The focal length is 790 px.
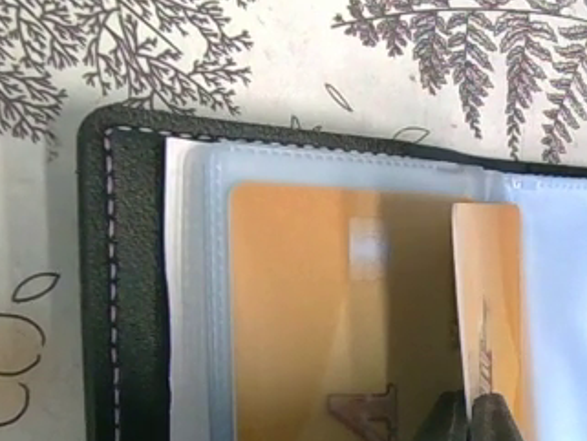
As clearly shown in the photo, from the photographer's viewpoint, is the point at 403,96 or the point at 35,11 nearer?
the point at 35,11

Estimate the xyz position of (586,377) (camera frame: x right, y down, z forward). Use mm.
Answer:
(68, 37, 174)

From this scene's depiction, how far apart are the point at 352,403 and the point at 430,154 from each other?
0.055 meters

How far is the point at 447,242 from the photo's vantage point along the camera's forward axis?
0.146 metres

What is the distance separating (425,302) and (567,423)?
0.194 feet

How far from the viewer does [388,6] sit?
16.2cm

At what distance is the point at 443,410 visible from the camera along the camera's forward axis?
12.7cm

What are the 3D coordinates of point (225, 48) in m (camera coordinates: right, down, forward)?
(-0.010, -0.029, 0.143)

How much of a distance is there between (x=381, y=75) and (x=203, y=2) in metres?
0.037

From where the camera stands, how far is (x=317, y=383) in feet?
0.418

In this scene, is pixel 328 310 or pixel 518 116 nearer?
pixel 328 310

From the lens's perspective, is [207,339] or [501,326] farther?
[501,326]

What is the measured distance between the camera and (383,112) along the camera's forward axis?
159mm

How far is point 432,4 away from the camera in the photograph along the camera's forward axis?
0.167m

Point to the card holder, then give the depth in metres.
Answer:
[128, 322], 0.121 metres

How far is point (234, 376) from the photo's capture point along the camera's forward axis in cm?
12.2

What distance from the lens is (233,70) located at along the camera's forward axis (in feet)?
0.472

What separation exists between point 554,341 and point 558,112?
5.6 cm
